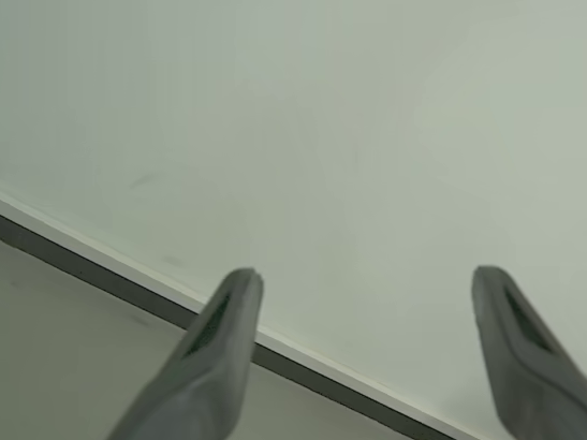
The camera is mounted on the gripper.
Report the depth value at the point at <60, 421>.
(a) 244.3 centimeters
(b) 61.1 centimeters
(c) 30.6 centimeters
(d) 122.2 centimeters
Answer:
b
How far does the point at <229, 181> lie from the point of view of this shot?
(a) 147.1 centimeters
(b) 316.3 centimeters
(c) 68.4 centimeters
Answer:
c
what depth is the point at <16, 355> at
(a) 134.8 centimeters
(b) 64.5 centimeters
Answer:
b
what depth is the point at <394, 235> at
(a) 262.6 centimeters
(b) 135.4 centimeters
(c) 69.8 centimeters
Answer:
c
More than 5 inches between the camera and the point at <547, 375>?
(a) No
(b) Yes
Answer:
a
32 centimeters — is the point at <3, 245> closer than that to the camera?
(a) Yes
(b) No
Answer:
b
